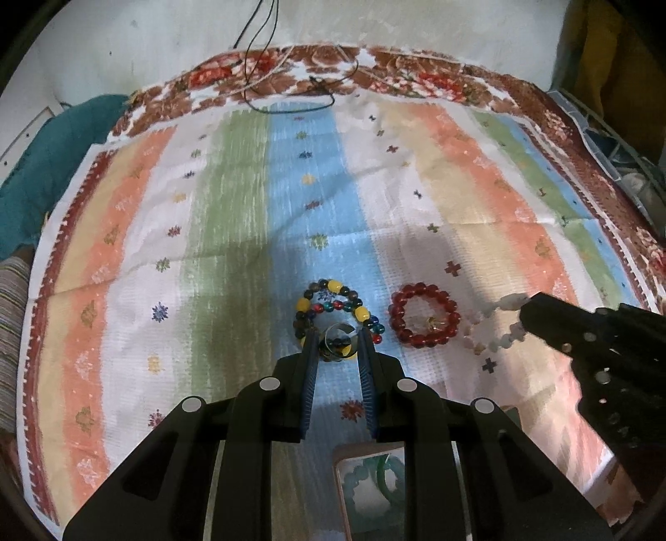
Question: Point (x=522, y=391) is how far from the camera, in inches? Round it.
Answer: 8

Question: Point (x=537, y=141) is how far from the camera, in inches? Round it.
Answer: 20

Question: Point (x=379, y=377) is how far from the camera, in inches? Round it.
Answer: 3

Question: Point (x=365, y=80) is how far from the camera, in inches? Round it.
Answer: 21

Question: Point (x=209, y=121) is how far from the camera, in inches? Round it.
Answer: 17

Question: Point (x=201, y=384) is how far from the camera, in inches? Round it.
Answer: 8

